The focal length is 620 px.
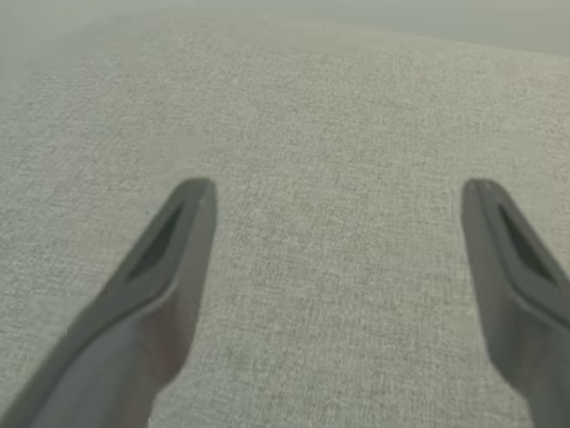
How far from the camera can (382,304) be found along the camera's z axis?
24.0 centimetres

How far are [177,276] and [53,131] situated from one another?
273 millimetres

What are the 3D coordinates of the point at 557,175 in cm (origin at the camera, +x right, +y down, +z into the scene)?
(13.7, -1.9, 30.6)

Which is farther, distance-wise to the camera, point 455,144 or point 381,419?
point 455,144

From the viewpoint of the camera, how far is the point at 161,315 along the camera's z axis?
0.081m

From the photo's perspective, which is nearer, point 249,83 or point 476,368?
point 476,368

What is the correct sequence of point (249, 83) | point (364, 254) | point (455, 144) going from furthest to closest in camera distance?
point (249, 83), point (455, 144), point (364, 254)

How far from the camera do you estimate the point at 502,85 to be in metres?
0.386

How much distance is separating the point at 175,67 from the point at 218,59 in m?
0.030

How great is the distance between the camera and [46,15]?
2.703ft

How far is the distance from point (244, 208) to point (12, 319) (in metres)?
0.102

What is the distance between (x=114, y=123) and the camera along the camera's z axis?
334 mm

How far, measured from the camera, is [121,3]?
31.16 inches

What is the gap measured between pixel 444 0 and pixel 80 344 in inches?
28.53

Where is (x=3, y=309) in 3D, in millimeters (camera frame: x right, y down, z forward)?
(-105, 35, 238)

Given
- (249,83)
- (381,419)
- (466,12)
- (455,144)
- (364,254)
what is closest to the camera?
(381,419)

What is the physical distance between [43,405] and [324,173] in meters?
0.238

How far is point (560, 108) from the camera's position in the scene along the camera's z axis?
362mm

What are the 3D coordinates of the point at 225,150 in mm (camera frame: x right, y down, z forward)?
(-30, -32, 313)

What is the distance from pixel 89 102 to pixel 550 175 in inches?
9.96

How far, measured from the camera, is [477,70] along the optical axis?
402 mm

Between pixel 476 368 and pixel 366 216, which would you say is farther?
pixel 366 216

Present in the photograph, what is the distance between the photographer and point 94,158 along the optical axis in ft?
1.014
